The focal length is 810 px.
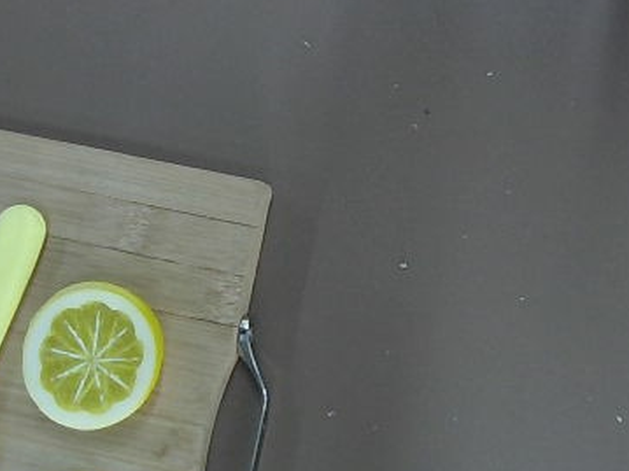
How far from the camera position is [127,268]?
0.37 m

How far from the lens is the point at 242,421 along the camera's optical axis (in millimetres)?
374

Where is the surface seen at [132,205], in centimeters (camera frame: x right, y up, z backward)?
(-8.0, 1.3, -37.2)

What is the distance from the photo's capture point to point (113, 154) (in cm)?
37.5

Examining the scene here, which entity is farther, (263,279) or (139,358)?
(263,279)

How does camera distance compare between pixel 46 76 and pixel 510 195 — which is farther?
pixel 46 76

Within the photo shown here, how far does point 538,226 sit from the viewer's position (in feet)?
1.18

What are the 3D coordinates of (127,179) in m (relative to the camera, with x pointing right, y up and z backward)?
(-0.083, 0.025, -0.373)

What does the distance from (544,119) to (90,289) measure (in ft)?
0.70

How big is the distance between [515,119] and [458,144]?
1.13 inches

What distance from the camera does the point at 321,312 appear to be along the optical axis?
372 mm

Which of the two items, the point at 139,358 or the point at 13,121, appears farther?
the point at 13,121

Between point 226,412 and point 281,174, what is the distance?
0.366 feet

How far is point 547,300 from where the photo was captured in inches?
14.03

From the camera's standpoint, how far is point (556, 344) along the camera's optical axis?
1.164 feet

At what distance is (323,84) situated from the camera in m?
0.38

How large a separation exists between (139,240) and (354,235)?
0.10 m

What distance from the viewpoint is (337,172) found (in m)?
0.37

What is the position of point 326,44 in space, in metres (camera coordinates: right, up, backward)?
(0.006, 0.089, -0.377)

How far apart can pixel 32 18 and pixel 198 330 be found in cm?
16.9
